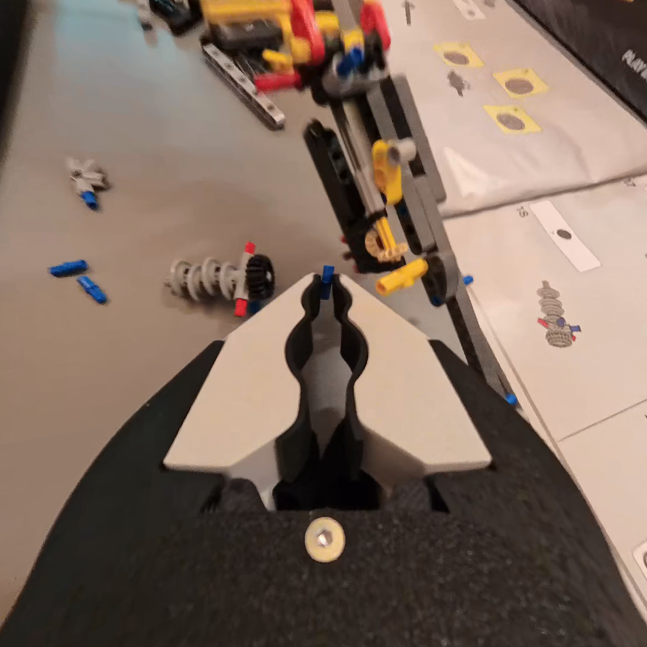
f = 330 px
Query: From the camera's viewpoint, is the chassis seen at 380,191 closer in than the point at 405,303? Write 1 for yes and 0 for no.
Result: 1
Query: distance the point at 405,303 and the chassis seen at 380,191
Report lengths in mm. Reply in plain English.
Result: The distance of the point at 405,303 from the chassis seen at 380,191 is about 78 millimeters.
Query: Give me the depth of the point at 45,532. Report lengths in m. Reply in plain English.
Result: The depth of the point at 45,532 is 0.131 meters.
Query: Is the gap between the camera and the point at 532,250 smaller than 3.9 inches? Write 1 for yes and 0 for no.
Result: 0
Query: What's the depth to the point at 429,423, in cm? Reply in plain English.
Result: Relative to the camera, the point at 429,423 sits at a depth of 7.2 centimeters.
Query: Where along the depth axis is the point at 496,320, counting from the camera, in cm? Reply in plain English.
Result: The distance from the camera to the point at 496,320 is 17.7 centimeters.
